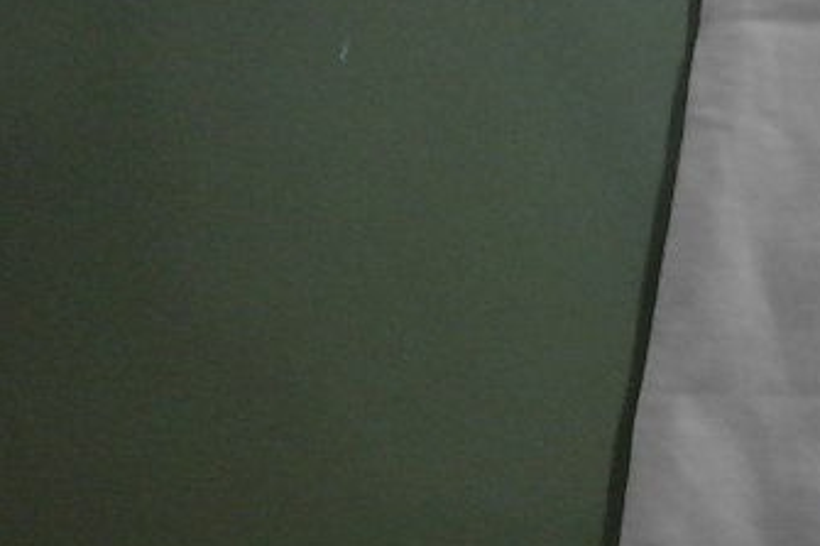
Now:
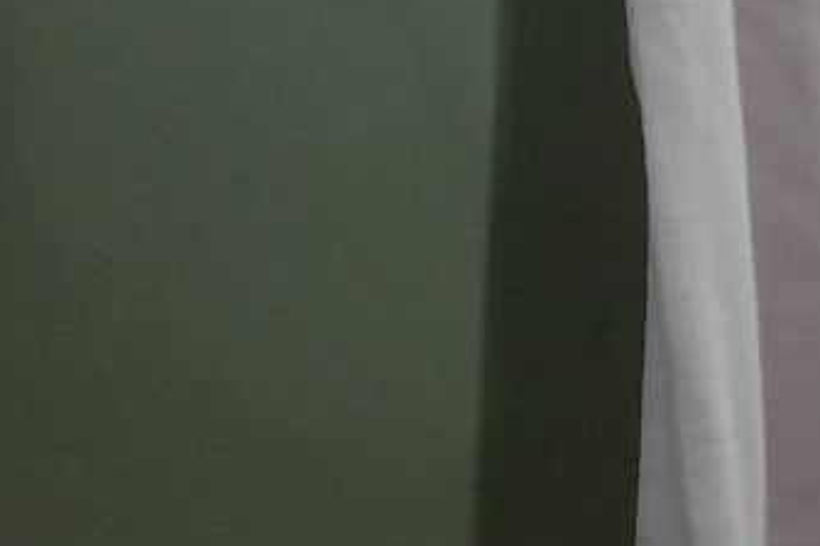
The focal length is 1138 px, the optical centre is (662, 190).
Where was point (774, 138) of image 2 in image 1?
out of view
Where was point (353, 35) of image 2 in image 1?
[621, 129]
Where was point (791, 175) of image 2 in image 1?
out of view
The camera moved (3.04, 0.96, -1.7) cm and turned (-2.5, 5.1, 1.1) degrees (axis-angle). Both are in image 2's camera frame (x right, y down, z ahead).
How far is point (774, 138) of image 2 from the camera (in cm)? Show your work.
Same point in image 1: out of view, so can't triangulate
Estimated depth ≈ 20.8 cm
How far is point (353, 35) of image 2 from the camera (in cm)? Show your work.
Same point in image 1: (621, 129)
Lens distortion: small
Without the rotation = (621, 129) rotated by (2.5, -5.1, -1.1) degrees = (517, 80)
Parallax in x = 517 - 353 = 164 px
Pixels from centre = 517 - 662 = -145 px
Depth = (focal length · move right - pixels from centre · move ahead) / parallax = (1138 · 3.04 - (-145) · (-1.7)) / 164 = (3459.52 - 246.5) / 164 = 3213.02 / 164 = 19.6 cm
